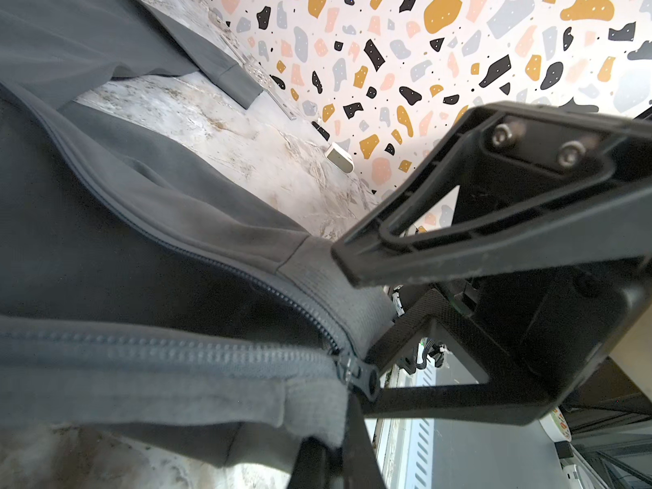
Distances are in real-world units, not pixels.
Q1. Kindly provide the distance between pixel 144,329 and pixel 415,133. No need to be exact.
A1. 671 mm.

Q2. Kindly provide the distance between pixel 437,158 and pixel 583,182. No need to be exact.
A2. 38 mm.

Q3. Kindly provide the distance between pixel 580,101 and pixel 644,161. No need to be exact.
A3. 661 mm.

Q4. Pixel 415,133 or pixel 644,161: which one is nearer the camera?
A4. Pixel 644,161.

